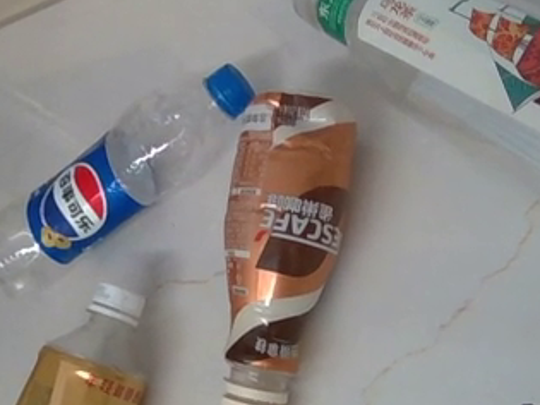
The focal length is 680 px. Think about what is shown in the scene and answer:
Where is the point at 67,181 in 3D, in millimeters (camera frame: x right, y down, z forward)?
(-132, -14, 427)

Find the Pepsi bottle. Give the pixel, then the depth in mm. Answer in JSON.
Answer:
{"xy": [90, 193], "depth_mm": 415}

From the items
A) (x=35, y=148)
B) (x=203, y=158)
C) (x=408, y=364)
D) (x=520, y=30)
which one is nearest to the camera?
(x=520, y=30)

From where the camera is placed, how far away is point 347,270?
0.354m

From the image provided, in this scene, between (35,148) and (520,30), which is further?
(35,148)

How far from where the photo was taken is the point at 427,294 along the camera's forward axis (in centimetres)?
32.7

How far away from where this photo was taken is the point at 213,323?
0.388 meters

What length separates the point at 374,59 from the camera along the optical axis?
32.7 cm

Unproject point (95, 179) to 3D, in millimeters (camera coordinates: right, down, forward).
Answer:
(-110, -15, 415)

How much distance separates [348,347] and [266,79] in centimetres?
18.6

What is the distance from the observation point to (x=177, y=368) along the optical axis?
389 mm

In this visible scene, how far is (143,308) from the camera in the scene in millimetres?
395

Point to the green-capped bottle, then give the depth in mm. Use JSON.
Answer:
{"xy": [475, 38], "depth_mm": 286}

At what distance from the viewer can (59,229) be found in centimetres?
42.5

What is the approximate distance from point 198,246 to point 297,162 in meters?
0.114

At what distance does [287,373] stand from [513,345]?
9.9 cm

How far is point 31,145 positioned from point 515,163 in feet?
1.328

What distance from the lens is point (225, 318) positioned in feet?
1.260

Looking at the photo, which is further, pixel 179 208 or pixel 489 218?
pixel 179 208
